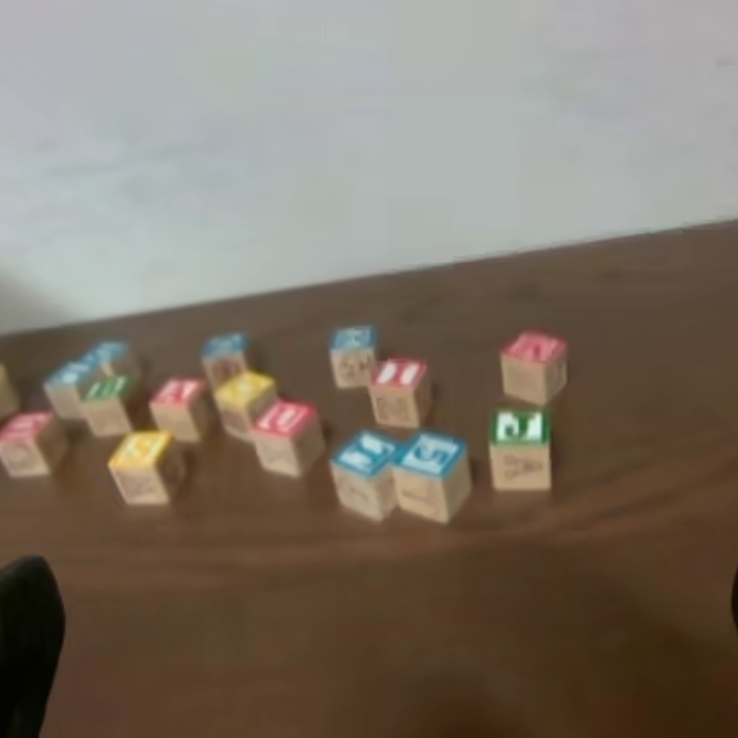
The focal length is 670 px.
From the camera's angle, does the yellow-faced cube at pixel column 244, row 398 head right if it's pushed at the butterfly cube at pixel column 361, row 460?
Yes.

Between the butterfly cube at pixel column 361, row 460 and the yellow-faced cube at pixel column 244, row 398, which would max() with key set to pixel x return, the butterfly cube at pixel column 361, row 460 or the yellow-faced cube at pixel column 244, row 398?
The butterfly cube.

